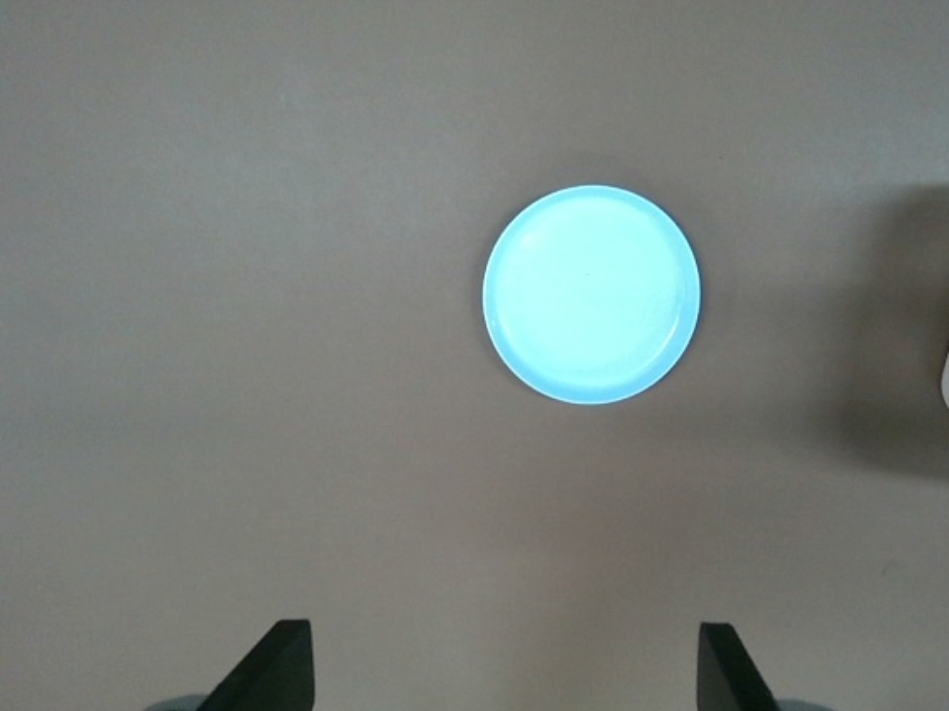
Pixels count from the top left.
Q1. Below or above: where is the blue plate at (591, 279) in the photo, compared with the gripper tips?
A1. In the photo, the blue plate at (591, 279) is above the gripper tips.

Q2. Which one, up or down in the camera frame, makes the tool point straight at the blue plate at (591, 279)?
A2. Up.

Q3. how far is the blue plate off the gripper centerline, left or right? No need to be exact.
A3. Roughly 49 millimetres to the right.

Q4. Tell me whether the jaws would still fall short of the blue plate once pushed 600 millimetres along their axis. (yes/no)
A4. No.

